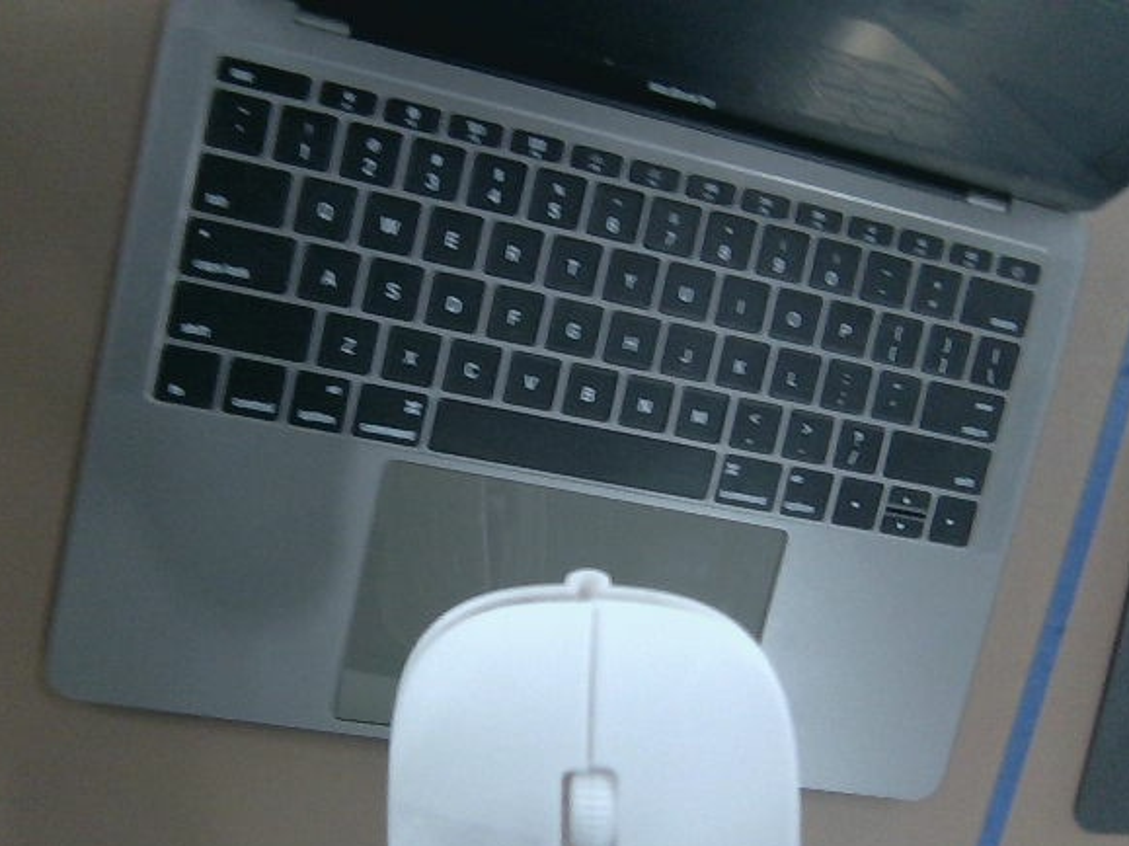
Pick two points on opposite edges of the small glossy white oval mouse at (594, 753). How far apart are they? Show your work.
Real size ~ 5.8 cm
Edge pixels: (390, 753), (794, 753)
Size in the image = 794 - 390 = 404 px
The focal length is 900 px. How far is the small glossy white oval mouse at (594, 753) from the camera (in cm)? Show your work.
Distance from the camera = focal length * real size / size in the image = 900 * 5.8 / 404 = 12.9 cm
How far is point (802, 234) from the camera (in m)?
0.29
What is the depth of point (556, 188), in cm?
27.7
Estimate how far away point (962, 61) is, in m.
0.26
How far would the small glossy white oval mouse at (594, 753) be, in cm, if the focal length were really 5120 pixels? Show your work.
Distance from the camera = focal length * real size / size in the image = 5120 * 5.8 / 404 = 73.5 cm
